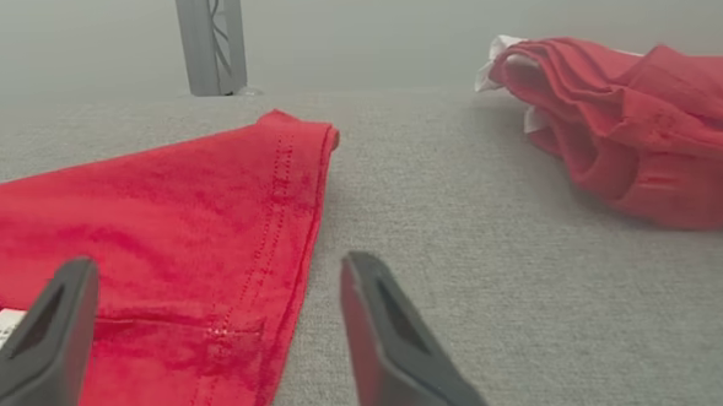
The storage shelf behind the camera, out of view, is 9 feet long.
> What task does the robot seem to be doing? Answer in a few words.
Handling or folding red garments
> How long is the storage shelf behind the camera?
The storage shelf is 9 feet long.
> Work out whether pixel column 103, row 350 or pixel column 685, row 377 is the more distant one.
pixel column 685, row 377
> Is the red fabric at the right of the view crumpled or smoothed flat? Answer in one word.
Crumpled
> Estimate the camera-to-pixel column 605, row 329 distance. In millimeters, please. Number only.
222
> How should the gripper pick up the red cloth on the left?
Pinch it gently by an edge and lift slowly so it doesn't snag or bunch up.
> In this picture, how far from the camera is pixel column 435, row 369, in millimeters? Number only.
84
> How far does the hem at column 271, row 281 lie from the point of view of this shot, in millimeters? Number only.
219
